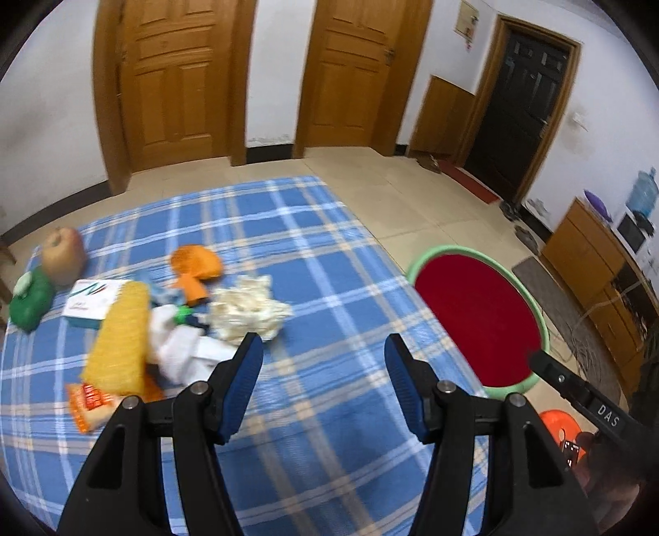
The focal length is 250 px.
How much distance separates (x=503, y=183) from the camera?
2.04 m

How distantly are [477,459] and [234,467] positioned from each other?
0.648 feet

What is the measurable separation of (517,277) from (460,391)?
5.302 ft

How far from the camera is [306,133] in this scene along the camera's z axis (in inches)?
64.65

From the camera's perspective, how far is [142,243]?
253 mm

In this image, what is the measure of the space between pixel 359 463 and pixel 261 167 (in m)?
1.74

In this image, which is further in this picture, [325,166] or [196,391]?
[325,166]

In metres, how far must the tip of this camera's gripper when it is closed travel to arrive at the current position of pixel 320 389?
0.08

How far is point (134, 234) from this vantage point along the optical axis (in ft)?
0.86

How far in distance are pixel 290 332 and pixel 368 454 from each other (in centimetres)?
12.2

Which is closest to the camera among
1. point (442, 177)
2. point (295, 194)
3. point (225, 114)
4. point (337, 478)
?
point (337, 478)

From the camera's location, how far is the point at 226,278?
0.24 meters

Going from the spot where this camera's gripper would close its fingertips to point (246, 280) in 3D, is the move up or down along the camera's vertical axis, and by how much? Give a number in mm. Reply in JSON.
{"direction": "up", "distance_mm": 28}

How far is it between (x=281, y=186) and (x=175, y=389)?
0.32 meters

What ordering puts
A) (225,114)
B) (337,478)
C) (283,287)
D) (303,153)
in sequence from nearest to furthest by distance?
(337,478), (283,287), (225,114), (303,153)

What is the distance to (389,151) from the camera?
2.09 meters

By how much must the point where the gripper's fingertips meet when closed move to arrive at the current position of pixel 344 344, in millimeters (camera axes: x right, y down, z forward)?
(16, 27, 83)

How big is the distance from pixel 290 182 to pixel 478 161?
2783 millimetres

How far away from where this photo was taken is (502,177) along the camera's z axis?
203.0cm

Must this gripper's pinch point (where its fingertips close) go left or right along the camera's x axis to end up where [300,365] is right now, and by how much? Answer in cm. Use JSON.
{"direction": "left", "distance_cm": 2.1}

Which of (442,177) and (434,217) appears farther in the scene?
(442,177)

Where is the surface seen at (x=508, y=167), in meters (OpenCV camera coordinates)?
(1.850, -1.071, 1.929)

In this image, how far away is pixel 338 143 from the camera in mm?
2043

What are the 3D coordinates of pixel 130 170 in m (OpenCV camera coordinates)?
(-1.460, -0.762, 1.343)

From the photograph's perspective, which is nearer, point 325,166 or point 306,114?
point 306,114

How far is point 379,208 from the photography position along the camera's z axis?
1.44 metres

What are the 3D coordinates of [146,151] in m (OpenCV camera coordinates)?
(-1.304, -0.872, 1.330)
